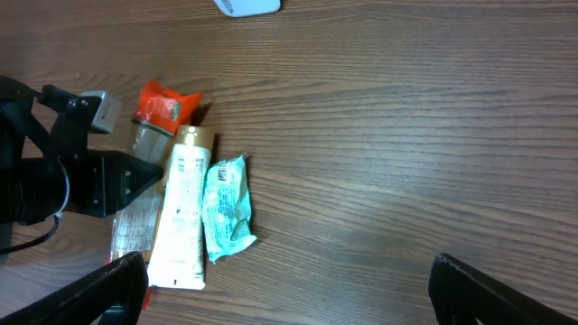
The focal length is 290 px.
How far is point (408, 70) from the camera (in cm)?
33.7
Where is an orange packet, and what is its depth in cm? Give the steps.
Location: (165, 108)
Edges: (139, 100), (192, 117)
Size in pixels = sqrt((192 - 139)^2 + (117 - 100)^2) = 56 px
Actual size ≈ 7.1 cm
Depth = focal length * actual size / size in pixels = 290 * 7.1 / 56 = 36.8 cm
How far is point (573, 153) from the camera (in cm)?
28.0
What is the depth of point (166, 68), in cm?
45.3
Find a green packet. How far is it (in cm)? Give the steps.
Location: (229, 238)
Edges: (219, 162), (233, 254)
Size in pixels = sqrt((233 - 219)^2 + (254 - 162)^2) = 93 px
Actual size ≈ 11.3 cm
Depth = focal length * actual size / size in pixels = 290 * 11.3 / 93 = 35.2 cm
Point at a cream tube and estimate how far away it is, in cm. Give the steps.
Location: (175, 266)
Edges: (175, 287), (185, 126)
Size in pixels = sqrt((185 - 175)^2 + (287 - 126)^2) = 161 px
Actual size ≈ 21.2 cm
Depth = focal length * actual size / size in pixels = 290 * 21.2 / 161 = 38.2 cm
